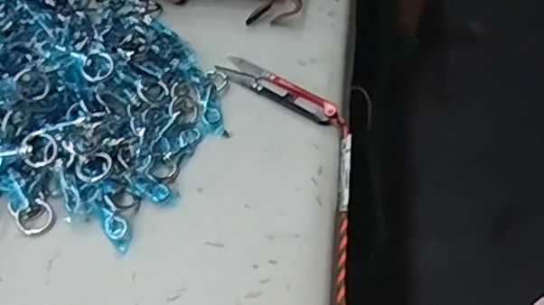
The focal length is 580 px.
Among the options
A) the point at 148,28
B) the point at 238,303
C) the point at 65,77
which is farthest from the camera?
the point at 148,28

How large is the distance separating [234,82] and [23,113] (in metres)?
0.15

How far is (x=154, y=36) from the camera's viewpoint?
0.44 m

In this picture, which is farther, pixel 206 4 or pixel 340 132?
pixel 206 4

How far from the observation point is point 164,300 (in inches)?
13.48

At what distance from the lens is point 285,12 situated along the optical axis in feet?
1.56

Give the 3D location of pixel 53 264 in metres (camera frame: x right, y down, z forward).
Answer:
(-0.134, 0.069, 0.358)

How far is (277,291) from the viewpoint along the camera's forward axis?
343mm

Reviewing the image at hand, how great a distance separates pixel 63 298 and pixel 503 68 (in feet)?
5.65

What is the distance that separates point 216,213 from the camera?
1.235ft

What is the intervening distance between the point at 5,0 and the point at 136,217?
0.22m

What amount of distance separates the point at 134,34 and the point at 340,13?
169mm

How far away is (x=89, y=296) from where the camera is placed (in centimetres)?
34.4

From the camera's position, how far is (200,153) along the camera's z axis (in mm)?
401

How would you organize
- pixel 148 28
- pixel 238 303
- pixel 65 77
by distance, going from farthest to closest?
1. pixel 148 28
2. pixel 65 77
3. pixel 238 303

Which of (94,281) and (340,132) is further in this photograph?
(340,132)

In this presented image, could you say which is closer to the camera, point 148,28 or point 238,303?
point 238,303

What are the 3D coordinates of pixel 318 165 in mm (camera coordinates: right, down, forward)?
(31, 9, 391)

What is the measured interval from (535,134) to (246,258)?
5.507 ft

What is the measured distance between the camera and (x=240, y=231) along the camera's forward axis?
1.208 feet

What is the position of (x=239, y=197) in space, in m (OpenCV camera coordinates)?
(-0.021, 0.029, 0.382)

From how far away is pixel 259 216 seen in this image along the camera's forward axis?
374 millimetres

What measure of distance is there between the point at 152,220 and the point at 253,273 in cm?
7.5
